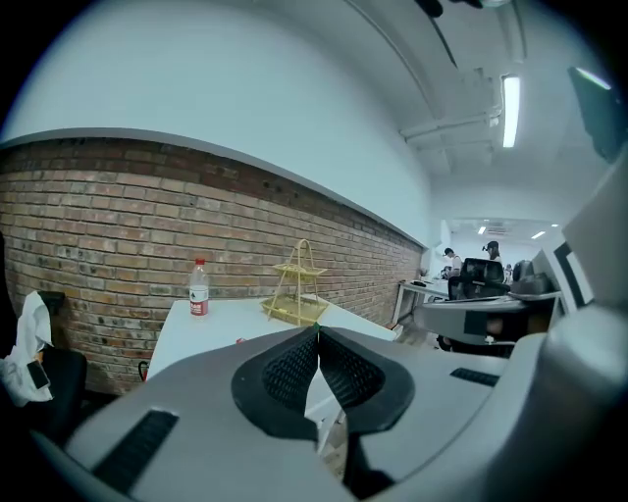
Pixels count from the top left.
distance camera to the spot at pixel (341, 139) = 84.7 centimeters
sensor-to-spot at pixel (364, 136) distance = 99.3 centimeters
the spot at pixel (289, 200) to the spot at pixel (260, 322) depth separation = 29.9 centimeters
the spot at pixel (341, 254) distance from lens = 112.6 centimeters
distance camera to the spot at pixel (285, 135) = 61.9 centimeters
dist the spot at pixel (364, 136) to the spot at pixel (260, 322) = 144.0 centimeters
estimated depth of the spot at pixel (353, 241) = 120.2 centimeters
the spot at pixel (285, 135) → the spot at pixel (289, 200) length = 34.8 centimeters
